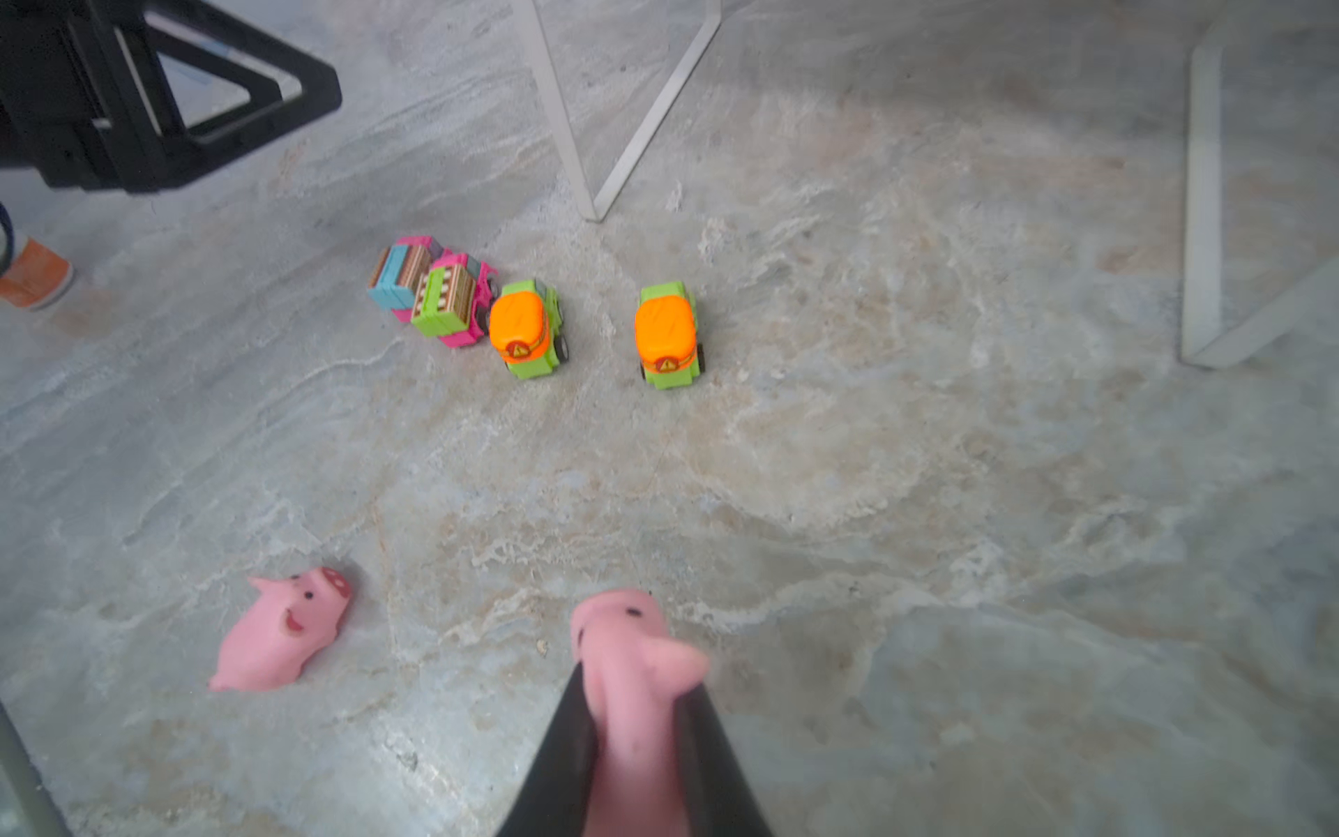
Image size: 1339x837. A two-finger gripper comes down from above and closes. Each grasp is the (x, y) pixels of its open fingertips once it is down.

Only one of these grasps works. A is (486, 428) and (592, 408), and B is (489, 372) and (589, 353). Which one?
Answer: B

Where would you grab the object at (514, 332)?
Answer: [[491, 352], [584, 325]]

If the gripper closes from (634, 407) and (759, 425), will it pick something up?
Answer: No

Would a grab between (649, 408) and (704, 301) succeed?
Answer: Yes

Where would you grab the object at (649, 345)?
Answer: [[623, 354], [727, 343]]

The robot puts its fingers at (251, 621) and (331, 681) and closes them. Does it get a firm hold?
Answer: Yes

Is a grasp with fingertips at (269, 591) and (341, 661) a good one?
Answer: Yes

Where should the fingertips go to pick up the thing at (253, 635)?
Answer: [[231, 712], [360, 561]]

